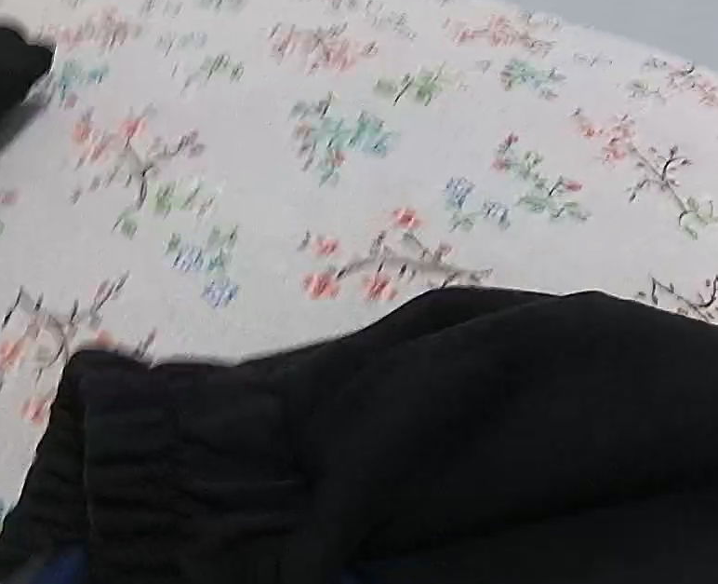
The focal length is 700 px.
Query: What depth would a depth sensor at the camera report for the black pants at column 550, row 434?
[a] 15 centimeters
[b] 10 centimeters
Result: a
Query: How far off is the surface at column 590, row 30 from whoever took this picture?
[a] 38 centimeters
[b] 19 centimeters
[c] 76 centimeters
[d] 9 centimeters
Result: a
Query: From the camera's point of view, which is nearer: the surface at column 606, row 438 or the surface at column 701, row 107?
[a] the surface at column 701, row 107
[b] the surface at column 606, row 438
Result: b
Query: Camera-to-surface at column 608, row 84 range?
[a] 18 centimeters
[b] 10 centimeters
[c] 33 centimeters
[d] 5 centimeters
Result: c
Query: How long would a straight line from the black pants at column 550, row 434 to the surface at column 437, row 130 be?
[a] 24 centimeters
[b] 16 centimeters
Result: b
